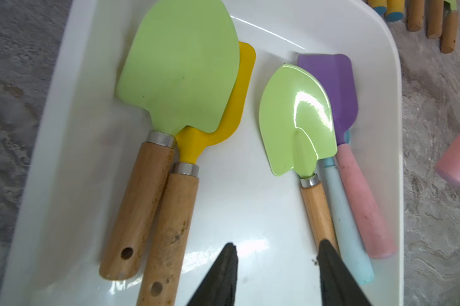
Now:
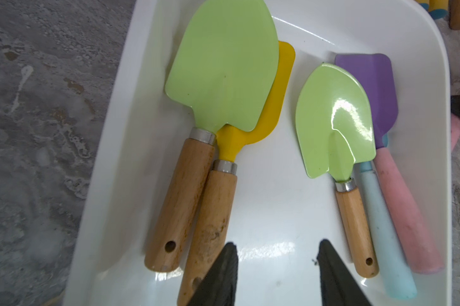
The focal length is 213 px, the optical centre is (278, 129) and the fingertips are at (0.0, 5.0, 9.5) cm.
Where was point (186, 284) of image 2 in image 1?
[144, 290]
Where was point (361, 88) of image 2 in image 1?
[321, 88]
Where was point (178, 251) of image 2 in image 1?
[135, 257]
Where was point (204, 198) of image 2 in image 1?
[163, 202]
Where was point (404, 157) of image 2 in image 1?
[363, 151]
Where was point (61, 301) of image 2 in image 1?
out of view
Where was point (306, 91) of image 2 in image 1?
[268, 91]
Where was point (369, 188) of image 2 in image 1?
[331, 182]
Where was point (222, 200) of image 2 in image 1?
[182, 203]
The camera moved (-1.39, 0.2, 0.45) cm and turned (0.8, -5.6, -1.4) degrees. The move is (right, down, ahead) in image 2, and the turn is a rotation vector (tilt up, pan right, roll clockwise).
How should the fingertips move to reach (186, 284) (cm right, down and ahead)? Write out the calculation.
Match in image 1: (144, 290)
Lens distortion: small
Corrected for the turn = (144, 290) rotated by (-0.8, 5.6, 1.4) degrees = (167, 283)
Parallax in x = 167 - 186 = -19 px
Pixels from centre = 167 - 278 = -111 px
Depth = (focal length · move right - pixels from centre · move ahead) / parallax = (213 · (-1.39) - (-111) · 0.45) / (-19) = (-296.07 - (-49.95)) / (-19) = -246.12 / (-19) = 13.0 cm
Right of the camera ≈ -5.6 cm
Down from the camera ≈ 8.9 cm
Offset = (right, down, depth) - fingertips = (-5.6, 8.9, 13.0) - (0.0, 5.0, 9.5) = (-5.6, 3.9, 3.5) cm
Is that point where the fingertips would close? no
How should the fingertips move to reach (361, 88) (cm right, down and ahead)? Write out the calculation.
Match in image 1: (321, 88)
Lens distortion: small
Corrected for the turn = (321, 88) rotated by (-0.8, 5.6, 1.4) degrees = (344, 91)
Parallax in x = 344 - 361 = -17 px
Pixels from centre = 344 - 278 = 66 px
Depth = (focal length · move right - pixels from centre · move ahead) / parallax = (213 · (-1.39) - 66 · 0.45) / (-17) = (-296.07 - 29.7) / (-17) = -325.77 / (-17) = 19.2 cm
Right of the camera ≈ 7.5 cm
Down from the camera ≈ -3.5 cm
Offset = (right, down, depth) - fingertips = (7.5, -3.5, 19.2) - (0.0, 5.0, 9.5) = (7.5, -8.5, 9.7) cm
Is that point where the fingertips would close? no
